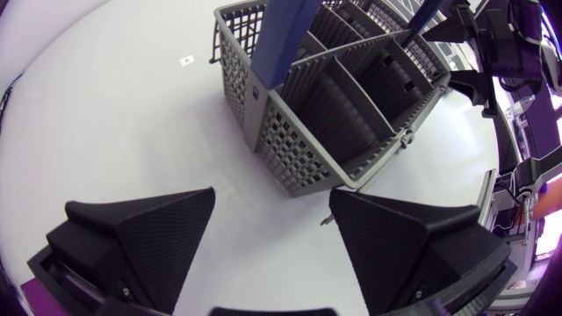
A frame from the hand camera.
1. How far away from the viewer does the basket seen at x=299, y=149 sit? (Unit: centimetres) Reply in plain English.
From the viewpoint of this photo, the basket seen at x=299, y=149 is 11.9 cm away.
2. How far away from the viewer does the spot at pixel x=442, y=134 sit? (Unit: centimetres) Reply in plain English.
From the viewpoint of this photo, the spot at pixel x=442, y=134 is 27.9 cm away.
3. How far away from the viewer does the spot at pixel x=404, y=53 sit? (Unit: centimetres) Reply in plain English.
From the viewpoint of this photo, the spot at pixel x=404, y=53 is 16.1 cm away.
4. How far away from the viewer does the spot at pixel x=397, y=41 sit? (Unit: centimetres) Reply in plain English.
From the viewpoint of this photo, the spot at pixel x=397, y=41 is 17.5 cm away.
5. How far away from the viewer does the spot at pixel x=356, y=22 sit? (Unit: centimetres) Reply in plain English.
From the viewpoint of this photo, the spot at pixel x=356, y=22 is 18.6 cm away.
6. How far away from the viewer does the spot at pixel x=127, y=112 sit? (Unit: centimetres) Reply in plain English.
From the viewpoint of this photo, the spot at pixel x=127, y=112 is 19.9 cm away.
